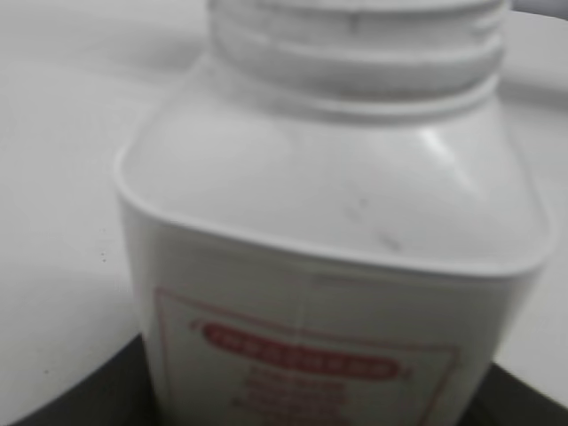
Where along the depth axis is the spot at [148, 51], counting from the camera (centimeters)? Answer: 29.9
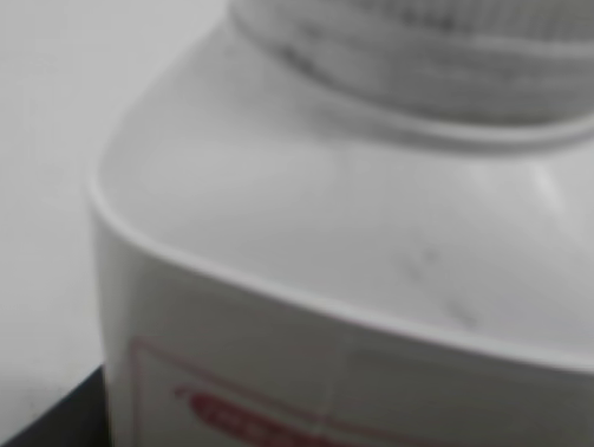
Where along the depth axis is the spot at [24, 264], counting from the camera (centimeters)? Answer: 20.8
